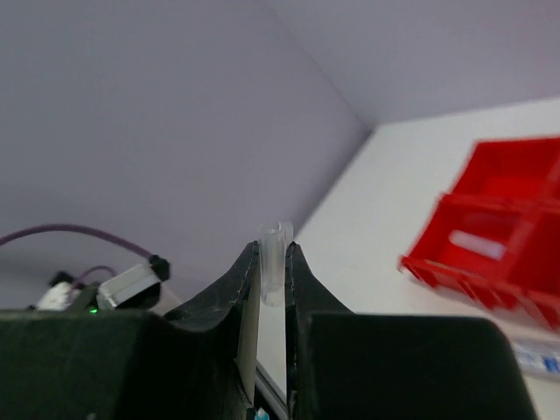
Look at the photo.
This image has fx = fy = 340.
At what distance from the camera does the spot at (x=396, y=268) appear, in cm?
About 60.3 cm
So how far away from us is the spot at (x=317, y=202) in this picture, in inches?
About 39.0 in
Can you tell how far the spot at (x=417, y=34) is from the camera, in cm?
About 66.8 cm
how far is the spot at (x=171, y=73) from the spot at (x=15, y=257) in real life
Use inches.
About 19.6 in
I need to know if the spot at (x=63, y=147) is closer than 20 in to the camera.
No
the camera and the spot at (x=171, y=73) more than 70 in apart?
No
